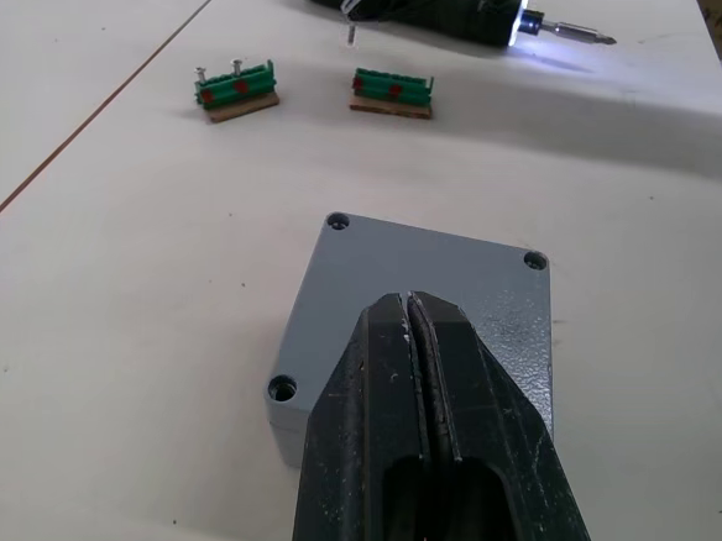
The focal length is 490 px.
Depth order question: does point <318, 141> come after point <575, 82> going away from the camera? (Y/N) N
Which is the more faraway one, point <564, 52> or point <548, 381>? point <564, 52>
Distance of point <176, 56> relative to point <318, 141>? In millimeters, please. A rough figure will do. approx. 128 mm
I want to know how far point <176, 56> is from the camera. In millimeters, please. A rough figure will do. approx. 322 mm
